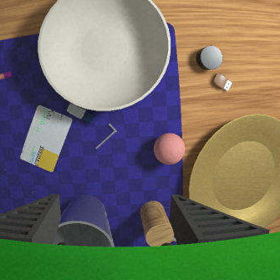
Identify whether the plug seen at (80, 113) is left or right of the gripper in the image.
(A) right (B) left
(B) left
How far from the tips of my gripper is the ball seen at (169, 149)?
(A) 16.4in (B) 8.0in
(B) 8.0in
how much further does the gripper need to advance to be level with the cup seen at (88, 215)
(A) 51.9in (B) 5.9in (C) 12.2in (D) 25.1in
(B) 5.9in
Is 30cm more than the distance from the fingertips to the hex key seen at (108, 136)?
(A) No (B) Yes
(B) Yes
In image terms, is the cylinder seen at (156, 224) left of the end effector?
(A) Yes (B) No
(B) No
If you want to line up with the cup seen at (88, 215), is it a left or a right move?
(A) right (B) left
(B) left
